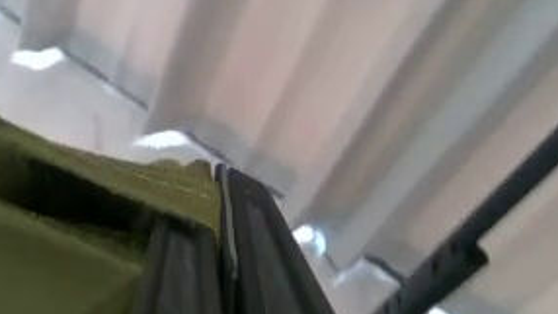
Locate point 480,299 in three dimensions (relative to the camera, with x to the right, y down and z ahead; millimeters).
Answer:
(450, 327, 1523)

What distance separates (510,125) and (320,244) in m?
0.508

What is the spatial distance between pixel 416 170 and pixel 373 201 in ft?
0.431

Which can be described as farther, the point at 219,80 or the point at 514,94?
the point at 219,80

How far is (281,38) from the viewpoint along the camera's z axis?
1407 mm

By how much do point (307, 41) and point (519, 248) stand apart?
0.619 meters

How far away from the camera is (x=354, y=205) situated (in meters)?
1.483

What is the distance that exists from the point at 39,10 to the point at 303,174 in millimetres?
777

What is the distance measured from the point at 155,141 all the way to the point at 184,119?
0.304 ft

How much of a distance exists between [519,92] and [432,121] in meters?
0.157

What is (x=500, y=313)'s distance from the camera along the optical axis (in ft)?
5.003

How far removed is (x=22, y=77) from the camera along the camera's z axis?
1573mm

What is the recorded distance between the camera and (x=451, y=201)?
55.98 inches

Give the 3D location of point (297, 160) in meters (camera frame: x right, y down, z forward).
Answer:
(0.038, 0.011, 1.554)

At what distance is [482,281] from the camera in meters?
1.488

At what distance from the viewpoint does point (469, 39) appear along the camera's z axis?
47.89 inches

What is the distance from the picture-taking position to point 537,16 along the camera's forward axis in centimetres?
114.0

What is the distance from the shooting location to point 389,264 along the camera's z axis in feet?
5.208

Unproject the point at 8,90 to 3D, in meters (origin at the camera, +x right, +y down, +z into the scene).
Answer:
(-0.678, -0.171, 1.519)
